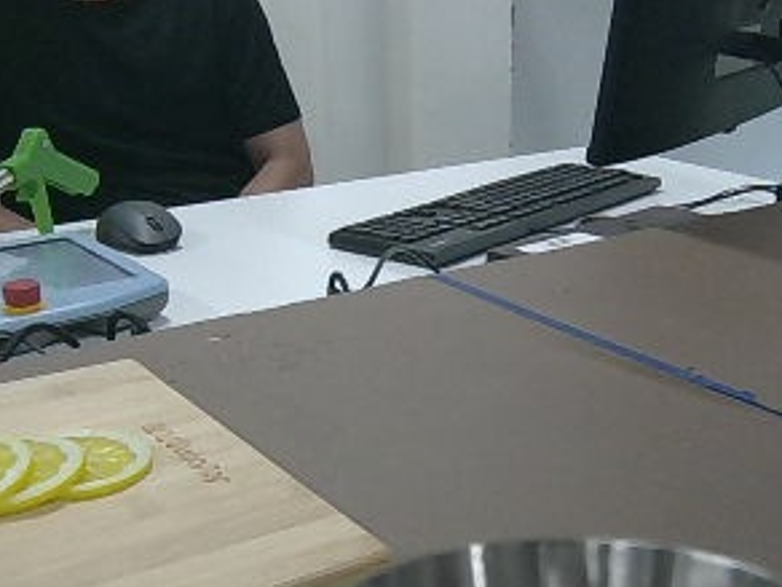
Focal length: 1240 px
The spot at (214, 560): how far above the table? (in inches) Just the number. 0.7
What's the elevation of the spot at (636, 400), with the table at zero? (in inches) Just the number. 0.0
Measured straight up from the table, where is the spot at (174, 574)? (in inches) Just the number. 0.7
